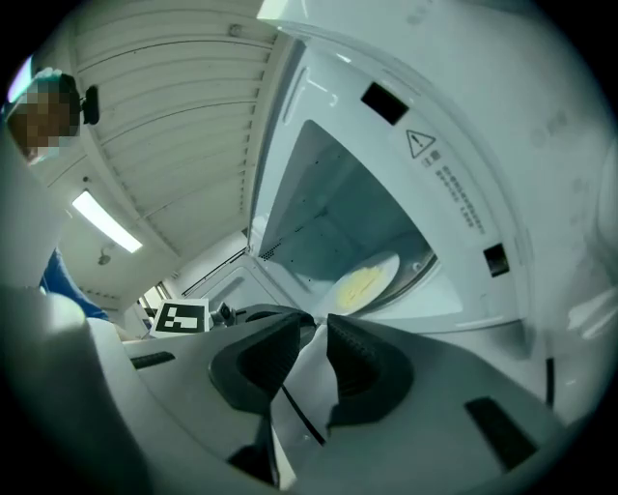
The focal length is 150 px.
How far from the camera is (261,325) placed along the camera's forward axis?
0.081m

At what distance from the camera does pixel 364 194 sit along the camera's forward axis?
34.6 cm

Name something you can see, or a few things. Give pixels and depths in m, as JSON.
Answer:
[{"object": "plate", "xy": [367, 283], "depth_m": 0.208}]

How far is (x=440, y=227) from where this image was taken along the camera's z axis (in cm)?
6.4

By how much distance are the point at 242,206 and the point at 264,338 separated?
3.995 meters

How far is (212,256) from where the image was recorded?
3.634m

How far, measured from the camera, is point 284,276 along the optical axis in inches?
12.28

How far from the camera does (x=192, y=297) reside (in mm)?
235

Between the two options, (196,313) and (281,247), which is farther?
(281,247)

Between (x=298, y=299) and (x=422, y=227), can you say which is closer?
(x=422, y=227)

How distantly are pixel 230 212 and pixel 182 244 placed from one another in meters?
1.333

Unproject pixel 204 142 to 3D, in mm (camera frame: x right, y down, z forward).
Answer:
(-1409, -1369, 1439)

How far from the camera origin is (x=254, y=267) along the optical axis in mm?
299

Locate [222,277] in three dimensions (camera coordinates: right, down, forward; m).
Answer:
(-0.180, 0.066, 0.269)

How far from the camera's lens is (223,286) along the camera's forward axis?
0.265 meters

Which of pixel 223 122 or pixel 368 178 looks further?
pixel 223 122

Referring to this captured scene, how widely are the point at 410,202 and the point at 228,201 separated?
3533 mm

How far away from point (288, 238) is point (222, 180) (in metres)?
2.749
